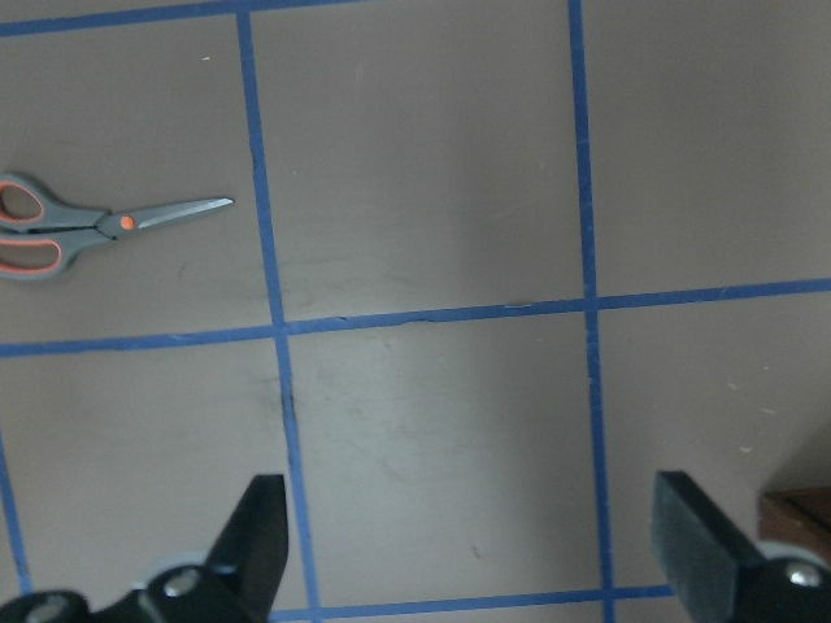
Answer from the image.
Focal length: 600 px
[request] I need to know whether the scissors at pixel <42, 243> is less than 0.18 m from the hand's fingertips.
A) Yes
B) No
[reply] B
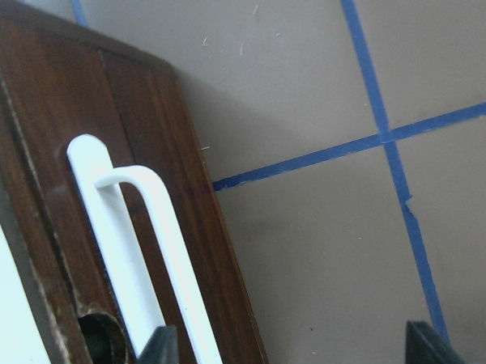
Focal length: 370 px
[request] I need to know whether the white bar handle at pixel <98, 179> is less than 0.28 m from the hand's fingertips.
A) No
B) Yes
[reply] B
